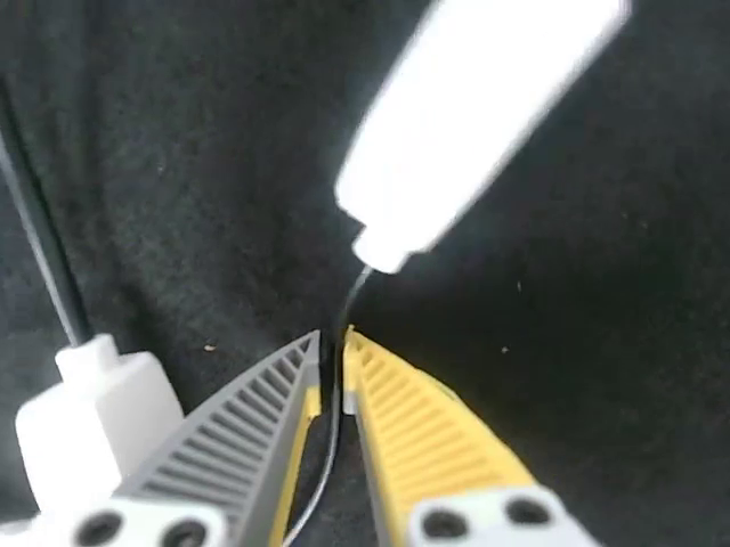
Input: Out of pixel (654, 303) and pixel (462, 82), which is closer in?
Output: pixel (462, 82)
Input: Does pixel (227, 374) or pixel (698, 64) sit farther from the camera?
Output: pixel (227, 374)
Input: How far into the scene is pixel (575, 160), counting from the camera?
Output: approximately 4.2 inches
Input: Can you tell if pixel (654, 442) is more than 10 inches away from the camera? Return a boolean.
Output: false
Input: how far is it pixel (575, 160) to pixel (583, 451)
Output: approximately 2.7 inches
